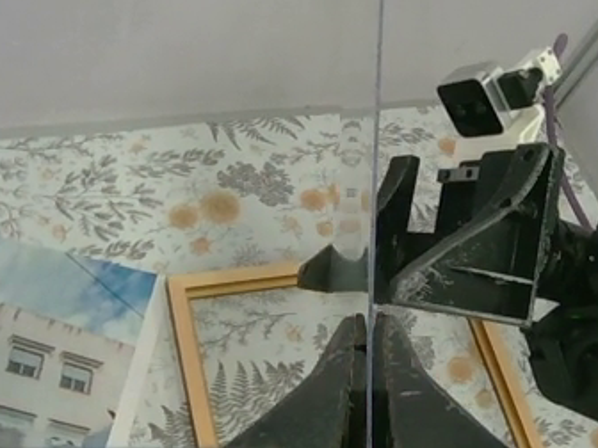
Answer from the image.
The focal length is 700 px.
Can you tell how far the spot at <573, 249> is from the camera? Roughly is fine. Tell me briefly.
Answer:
Estimated at 42 centimeters.
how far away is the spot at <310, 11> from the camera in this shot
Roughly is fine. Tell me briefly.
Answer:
It's 75 centimeters away.
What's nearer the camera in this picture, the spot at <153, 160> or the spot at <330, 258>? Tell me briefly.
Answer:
The spot at <330, 258> is the nearer one.
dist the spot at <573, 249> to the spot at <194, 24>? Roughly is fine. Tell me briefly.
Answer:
Close to 46 centimeters.
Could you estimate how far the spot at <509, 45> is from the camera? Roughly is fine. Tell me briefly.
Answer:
Its depth is about 90 centimeters.
